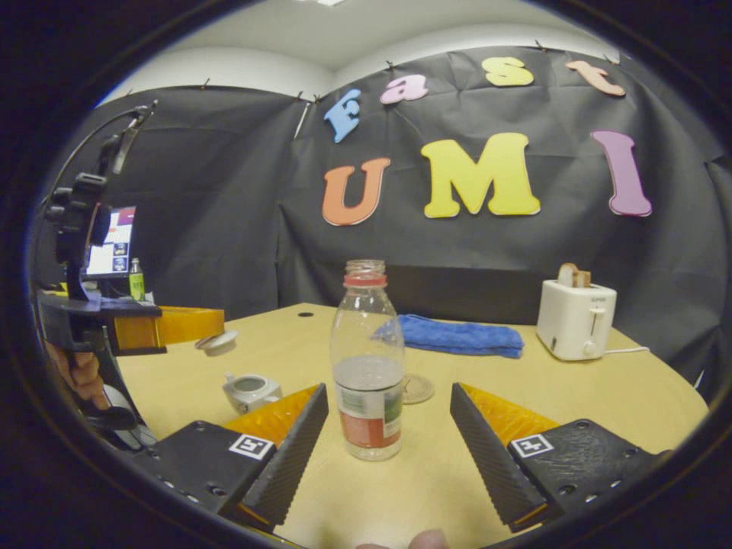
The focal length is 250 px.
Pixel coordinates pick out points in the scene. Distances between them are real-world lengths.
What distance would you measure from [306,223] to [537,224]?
969 millimetres

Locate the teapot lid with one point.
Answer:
(218,342)

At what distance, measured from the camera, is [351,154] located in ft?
3.42

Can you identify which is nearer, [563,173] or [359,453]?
[359,453]

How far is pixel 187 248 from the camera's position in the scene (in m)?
0.97

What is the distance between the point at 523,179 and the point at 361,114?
36.15 inches

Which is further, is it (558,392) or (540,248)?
(540,248)

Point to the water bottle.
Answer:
(367, 366)

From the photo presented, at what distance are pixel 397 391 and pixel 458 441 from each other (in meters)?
0.13

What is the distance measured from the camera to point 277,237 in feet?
4.13

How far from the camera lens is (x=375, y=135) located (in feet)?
3.14

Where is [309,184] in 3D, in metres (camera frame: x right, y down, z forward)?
(-0.303, -0.525, 1.174)

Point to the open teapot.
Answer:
(250,391)

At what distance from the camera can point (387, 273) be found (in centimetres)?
86.1

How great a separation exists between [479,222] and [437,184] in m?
0.22

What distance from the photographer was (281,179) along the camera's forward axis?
4.203 ft

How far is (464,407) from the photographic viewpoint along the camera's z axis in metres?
0.10

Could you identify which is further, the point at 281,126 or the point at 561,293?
the point at 281,126

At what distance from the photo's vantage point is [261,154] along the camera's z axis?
3.951ft

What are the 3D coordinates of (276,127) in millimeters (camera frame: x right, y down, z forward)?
(-613, -1079, 1250)
